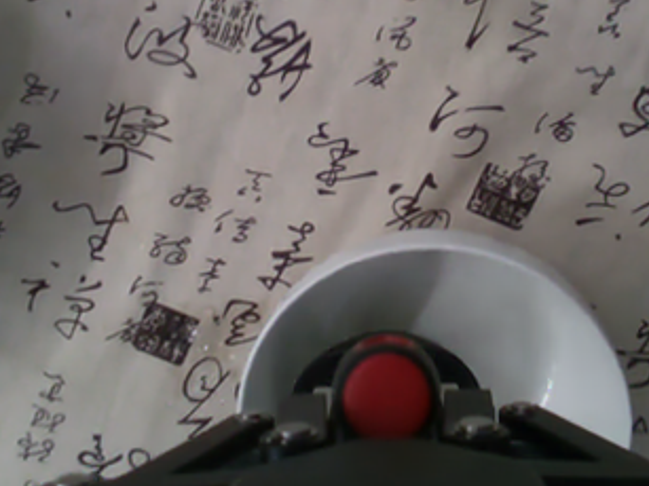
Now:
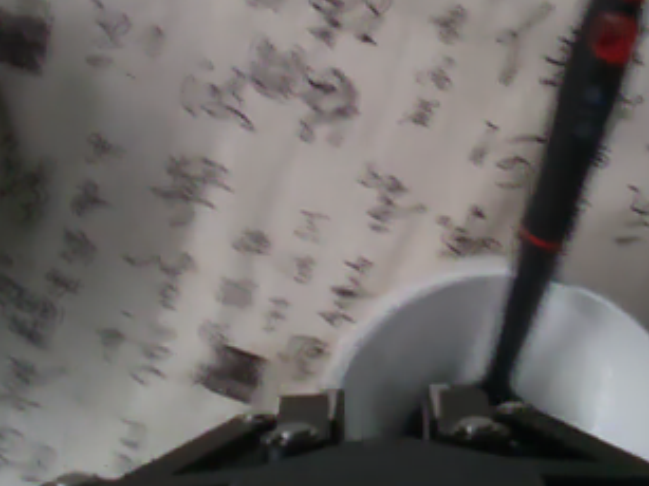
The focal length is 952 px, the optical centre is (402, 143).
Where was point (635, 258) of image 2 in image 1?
[594, 241]
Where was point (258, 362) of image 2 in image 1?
[189, 322]
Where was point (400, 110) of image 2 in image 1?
[356, 69]
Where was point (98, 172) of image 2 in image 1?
[31, 113]
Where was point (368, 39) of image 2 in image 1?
out of view
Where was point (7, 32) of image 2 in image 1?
out of view
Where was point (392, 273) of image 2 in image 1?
[335, 239]
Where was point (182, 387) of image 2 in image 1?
[107, 343]
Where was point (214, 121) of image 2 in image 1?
[157, 68]
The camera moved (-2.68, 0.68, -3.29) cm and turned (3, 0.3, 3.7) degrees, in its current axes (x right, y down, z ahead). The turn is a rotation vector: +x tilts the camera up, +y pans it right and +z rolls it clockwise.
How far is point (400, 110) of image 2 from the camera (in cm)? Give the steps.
Same point in image 1: (356, 69)
Lens distortion: small
Corrected for the turn = (356, 69) rotated by (-3, -0.3, -3.7) degrees = (348, 122)
Shift in x = 348 - 400 = -52 px
Pixels from centre = 348 - 402 = -54 px
Depth = (focal length * move right - pixels from centre * move ahead) / shift = (952 * (-2.68) - (-54) * (-3.29)) / (-52) = (-2551.36 - 177.66) / (-52) = -2729.02 / (-52) = 52.5 cm
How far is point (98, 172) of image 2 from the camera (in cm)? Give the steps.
Same point in image 1: (31, 113)
Lens distortion: small
Corrected for the turn = (31, 113) rotated by (-3, -0.3, -3.7) degrees = (26, 187)
Shift in x = 26 - 98 = -72 px
Pixels from centre = 26 - 402 = -376 px
Depth = (focal length * move right - pixels from centre * move ahead) / shift = (952 * (-2.68) - (-376) * (-3.29)) / (-72) = (-2551.36 - 1237.04) / (-72) = -3788.4 / (-72) = 52.6 cm
